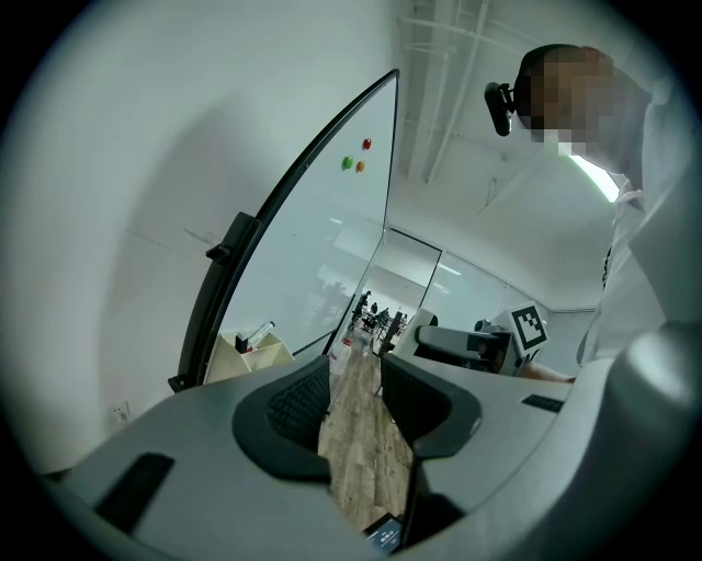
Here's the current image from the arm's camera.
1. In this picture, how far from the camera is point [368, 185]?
About 51.3 cm
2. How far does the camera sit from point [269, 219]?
About 21.0 cm
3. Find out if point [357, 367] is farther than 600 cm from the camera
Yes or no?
No
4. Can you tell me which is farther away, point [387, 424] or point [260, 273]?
Point [387, 424]
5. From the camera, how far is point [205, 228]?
About 13.9 cm
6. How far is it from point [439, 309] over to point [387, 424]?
About 164.3 cm
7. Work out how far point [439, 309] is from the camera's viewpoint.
About 219.7 cm
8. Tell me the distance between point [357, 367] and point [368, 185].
About 295.9 cm
